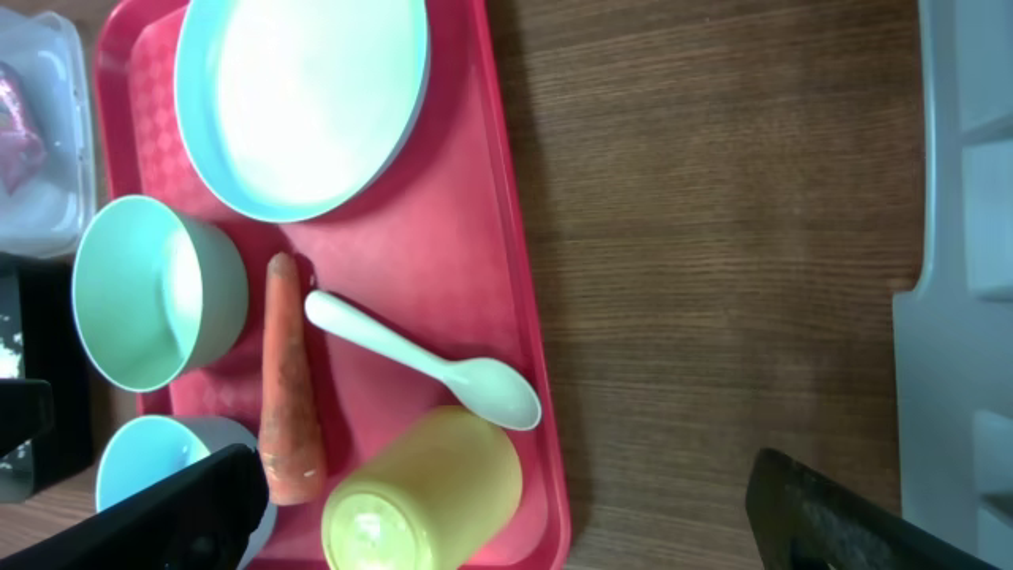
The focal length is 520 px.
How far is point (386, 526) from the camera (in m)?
0.200
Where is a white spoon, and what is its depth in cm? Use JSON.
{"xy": [486, 385], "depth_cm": 26.3}
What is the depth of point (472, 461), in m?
0.241
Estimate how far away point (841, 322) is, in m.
0.220
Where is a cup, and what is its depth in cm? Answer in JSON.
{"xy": [160, 295], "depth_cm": 35.9}
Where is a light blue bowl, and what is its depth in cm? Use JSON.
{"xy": [304, 72], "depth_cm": 31.5}
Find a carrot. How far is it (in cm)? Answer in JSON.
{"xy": [290, 437], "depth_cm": 28.8}
